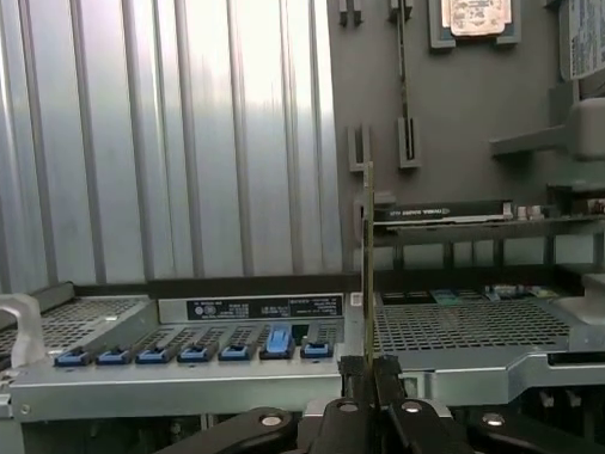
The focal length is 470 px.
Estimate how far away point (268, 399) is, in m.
0.21
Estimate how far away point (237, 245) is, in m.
0.37
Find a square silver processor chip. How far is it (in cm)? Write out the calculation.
Location: (480, 4)
Endpoints: (448, 5), (508, 2)
Size in pixels = sqrt((508 - 448)^2 + (5 - 2)^2) = 60 px
Actual size: about 4.2 cm
Depth = focal length * actual size / size in pixels = 470 * 4.2 / 60 = 32.9 cm
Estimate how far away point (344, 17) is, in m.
0.33
